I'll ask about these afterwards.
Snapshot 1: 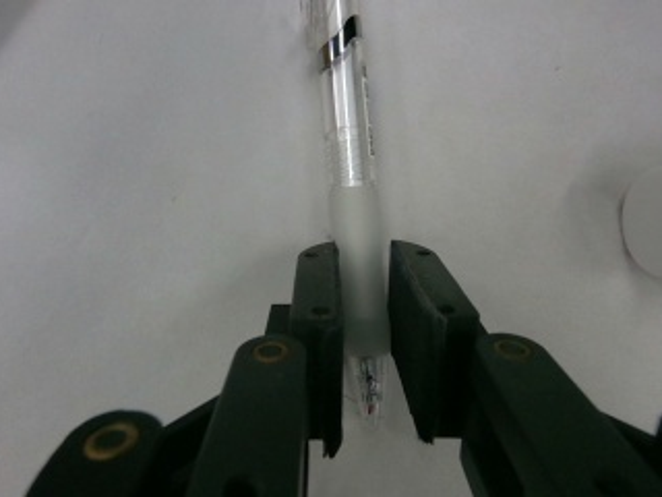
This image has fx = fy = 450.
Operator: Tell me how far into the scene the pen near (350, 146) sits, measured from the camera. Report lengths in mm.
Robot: 101
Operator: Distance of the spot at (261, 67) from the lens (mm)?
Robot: 118
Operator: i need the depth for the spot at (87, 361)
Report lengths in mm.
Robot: 108
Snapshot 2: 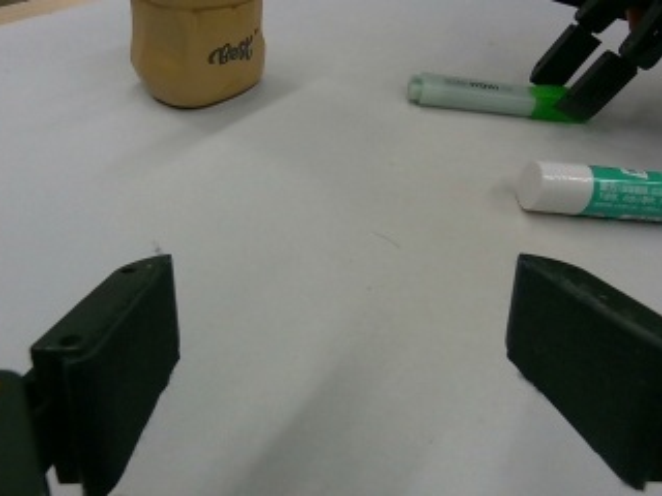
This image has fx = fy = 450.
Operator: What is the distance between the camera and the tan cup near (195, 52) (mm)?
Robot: 247
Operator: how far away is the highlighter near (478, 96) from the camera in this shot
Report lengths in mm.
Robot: 296
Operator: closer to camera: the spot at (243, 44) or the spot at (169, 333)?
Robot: spot at (169, 333)
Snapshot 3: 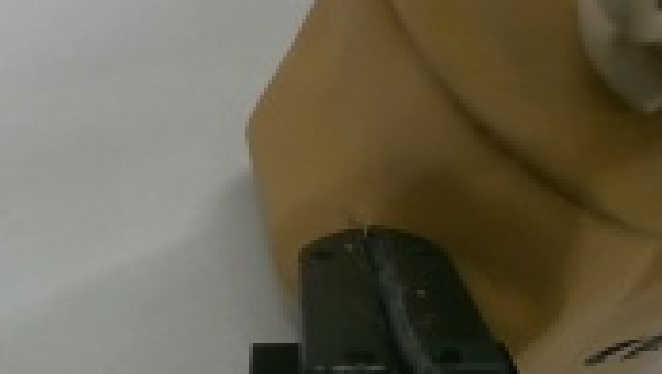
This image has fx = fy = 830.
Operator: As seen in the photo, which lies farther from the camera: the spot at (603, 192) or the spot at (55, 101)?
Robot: spot at (55, 101)
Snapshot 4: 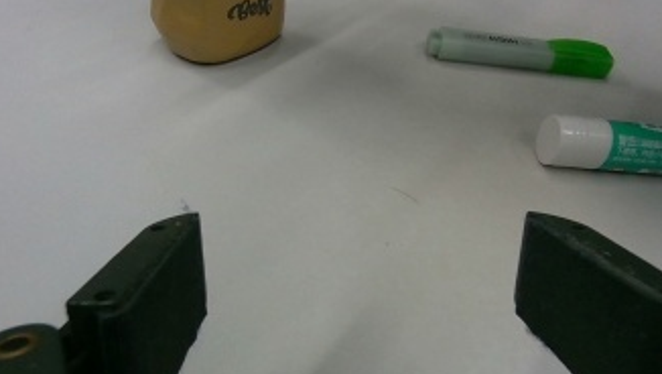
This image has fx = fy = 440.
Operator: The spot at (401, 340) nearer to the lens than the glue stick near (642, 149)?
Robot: yes
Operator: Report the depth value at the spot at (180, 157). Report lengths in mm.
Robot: 217
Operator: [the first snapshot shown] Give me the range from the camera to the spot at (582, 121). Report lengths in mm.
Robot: 119
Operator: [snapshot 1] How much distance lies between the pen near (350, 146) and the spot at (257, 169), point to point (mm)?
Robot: 27
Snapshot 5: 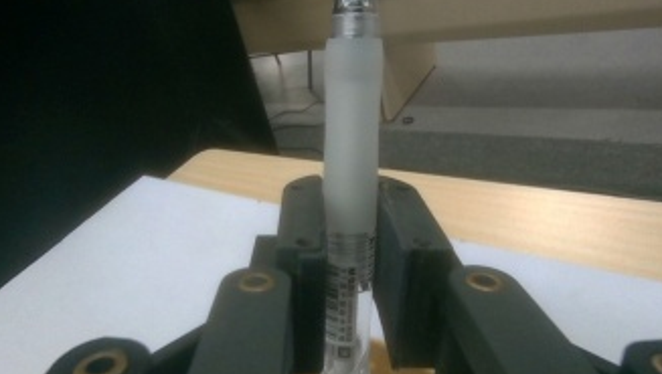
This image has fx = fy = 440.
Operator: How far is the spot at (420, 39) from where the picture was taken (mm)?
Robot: 1549
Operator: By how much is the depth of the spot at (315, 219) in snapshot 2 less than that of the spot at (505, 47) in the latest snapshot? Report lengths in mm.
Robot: 2000
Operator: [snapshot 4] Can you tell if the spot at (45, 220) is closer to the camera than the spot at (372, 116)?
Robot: yes
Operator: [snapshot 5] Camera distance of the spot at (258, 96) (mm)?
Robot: 1386
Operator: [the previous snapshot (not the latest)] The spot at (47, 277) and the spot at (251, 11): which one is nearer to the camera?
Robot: spot at (47, 277)
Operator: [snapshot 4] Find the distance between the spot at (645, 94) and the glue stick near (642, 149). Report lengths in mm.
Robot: 103
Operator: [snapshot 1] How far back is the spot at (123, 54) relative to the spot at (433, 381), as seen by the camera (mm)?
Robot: 45
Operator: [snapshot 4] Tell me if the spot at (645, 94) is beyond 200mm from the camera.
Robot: yes
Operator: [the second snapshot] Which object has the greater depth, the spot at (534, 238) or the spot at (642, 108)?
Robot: spot at (642, 108)
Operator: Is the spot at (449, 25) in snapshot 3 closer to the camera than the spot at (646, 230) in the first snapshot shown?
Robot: yes
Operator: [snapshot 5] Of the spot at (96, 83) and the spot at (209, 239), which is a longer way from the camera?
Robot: spot at (96, 83)
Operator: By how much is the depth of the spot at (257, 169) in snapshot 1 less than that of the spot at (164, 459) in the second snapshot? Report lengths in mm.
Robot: 21
